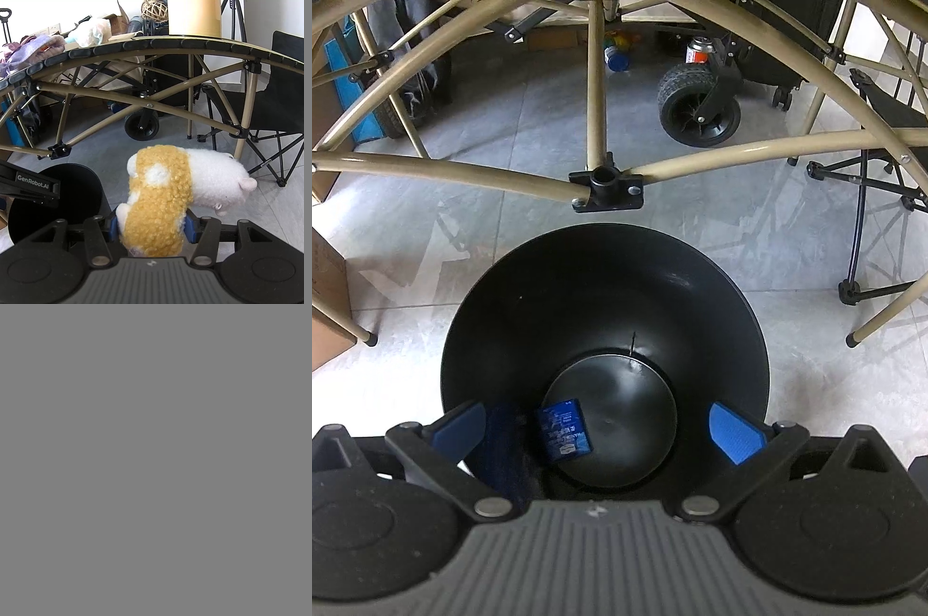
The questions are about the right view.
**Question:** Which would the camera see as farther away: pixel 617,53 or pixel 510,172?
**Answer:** Ranking pixel 617,53 and pixel 510,172 by depth, the farther comes out as pixel 617,53.

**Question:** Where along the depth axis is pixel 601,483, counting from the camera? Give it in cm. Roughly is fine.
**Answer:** Seen from the camera, pixel 601,483 lies at a depth of 42 centimetres.

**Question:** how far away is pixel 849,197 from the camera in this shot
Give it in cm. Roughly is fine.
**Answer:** Pixel 849,197 is at a depth of 66 centimetres.

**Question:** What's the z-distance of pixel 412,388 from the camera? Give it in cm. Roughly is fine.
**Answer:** The camera is separated from pixel 412,388 by 48 centimetres.

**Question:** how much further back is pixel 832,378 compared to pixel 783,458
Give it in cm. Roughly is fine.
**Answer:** The depth offset of pixel 832,378 relative to pixel 783,458 is 42 centimetres.

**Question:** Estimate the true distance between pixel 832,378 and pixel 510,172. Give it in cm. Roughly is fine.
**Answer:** Straight-line distance, pixel 832,378 to pixel 510,172: 54 centimetres.

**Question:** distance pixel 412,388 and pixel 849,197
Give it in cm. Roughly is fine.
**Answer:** The estimated distance from pixel 849,197 to pixel 412,388 is 96 centimetres.

